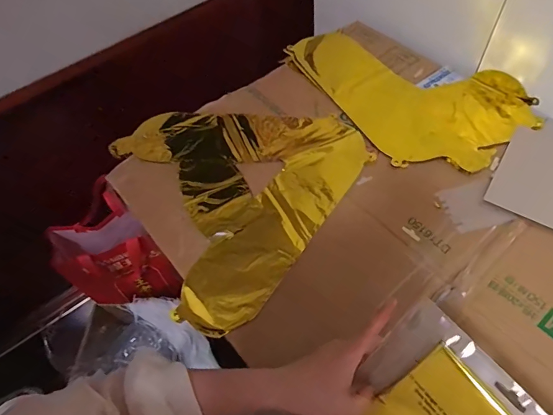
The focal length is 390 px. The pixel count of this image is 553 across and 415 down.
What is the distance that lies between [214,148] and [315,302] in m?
0.307

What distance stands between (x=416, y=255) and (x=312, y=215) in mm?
148

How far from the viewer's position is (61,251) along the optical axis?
1.151 metres

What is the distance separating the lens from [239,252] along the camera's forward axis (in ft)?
1.783

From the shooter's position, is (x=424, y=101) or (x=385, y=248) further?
(x=424, y=101)

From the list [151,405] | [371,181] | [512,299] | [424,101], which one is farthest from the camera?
[424,101]

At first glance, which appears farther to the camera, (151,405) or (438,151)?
(438,151)

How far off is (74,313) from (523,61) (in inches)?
60.68

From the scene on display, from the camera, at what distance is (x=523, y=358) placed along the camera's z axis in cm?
43.7

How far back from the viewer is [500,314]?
1.525 feet

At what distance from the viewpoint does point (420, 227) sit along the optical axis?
0.531 m

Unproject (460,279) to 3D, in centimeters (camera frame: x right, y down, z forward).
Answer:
(22.9, 8.9, 48.8)

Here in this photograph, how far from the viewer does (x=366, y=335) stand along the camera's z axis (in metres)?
0.373

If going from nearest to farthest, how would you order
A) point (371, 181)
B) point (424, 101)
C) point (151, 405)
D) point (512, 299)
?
point (151, 405) < point (512, 299) < point (371, 181) < point (424, 101)

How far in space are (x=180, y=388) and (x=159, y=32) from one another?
32.01 inches

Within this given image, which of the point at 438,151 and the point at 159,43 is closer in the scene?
the point at 438,151

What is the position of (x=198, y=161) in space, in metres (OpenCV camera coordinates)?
(-0.126, -0.074, 0.633)

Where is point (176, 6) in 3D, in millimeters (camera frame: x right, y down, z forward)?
(-258, -521, 1016)

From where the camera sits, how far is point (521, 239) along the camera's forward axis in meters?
0.507

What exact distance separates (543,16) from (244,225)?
52.2cm

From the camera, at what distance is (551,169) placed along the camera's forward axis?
1.898ft

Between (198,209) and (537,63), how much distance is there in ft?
1.844

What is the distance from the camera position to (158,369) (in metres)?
0.404
